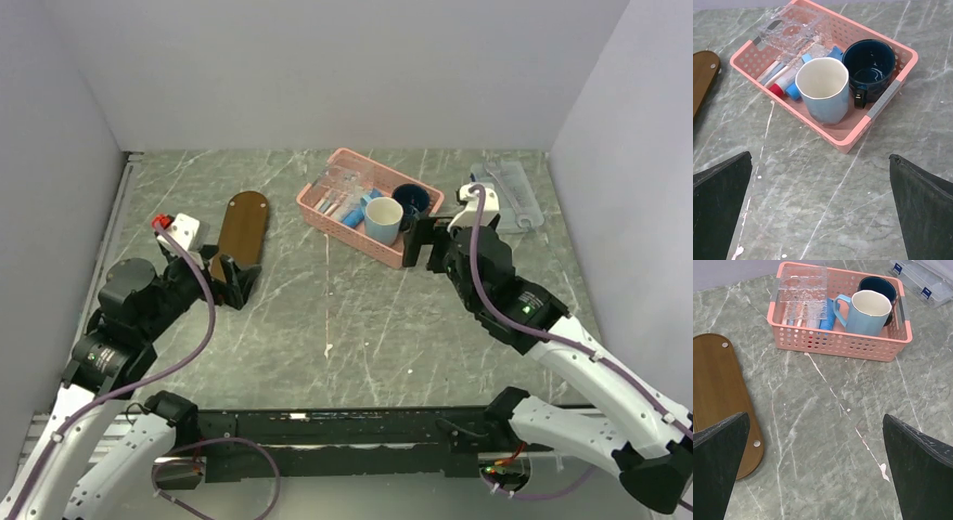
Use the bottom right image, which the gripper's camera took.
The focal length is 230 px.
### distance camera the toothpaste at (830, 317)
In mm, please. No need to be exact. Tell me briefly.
Around 554 mm.

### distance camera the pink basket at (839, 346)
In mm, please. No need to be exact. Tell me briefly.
Around 503 mm.

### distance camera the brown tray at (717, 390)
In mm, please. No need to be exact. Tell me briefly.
Around 429 mm.

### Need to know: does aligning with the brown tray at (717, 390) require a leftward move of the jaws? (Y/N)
Y

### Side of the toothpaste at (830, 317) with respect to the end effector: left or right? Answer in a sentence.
I'm going with right.

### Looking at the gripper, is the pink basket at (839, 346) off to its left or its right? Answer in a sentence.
Pretty sure it's right.

